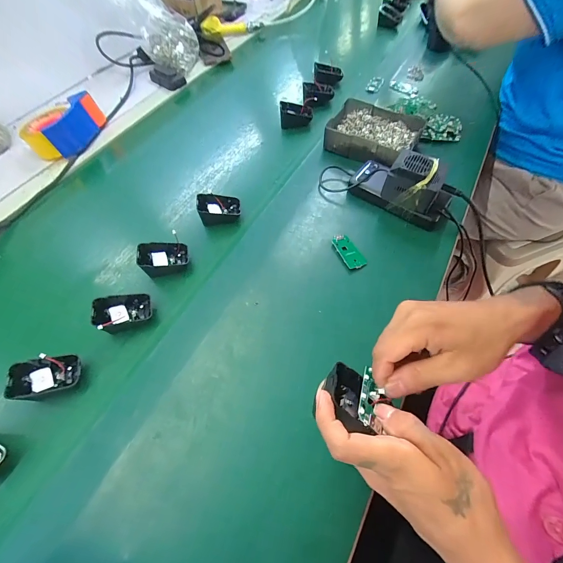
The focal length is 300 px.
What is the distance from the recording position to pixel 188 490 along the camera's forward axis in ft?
1.009

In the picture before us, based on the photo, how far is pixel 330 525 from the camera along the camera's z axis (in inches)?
11.22

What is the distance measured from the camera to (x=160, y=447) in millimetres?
323

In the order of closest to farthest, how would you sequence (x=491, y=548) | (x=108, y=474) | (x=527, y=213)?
(x=491, y=548) < (x=108, y=474) < (x=527, y=213)

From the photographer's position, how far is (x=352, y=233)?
472 millimetres

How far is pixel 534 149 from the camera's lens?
0.621 m

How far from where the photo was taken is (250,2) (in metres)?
1.103

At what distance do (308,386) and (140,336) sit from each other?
0.234 m

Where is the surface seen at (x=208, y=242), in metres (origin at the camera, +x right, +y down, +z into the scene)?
(-0.116, -0.061, 0.481)

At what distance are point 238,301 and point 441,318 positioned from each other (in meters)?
0.260

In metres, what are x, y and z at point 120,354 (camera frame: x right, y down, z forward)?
(-0.209, 0.096, 0.392)

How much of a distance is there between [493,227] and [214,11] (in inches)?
39.48

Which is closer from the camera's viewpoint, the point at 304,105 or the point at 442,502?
the point at 442,502

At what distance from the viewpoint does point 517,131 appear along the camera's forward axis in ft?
2.075

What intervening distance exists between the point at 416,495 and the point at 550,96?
0.720 metres

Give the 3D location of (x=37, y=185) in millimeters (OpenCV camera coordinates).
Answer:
(-486, -191, 613)

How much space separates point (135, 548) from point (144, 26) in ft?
3.440

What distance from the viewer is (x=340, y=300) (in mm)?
411

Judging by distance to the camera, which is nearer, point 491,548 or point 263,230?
point 491,548

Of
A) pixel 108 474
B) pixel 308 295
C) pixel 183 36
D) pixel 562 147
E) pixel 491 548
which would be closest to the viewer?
pixel 491 548

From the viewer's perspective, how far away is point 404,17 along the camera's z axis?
91.3 cm

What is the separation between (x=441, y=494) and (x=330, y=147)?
1.760ft

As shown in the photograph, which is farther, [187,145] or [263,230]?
[187,145]
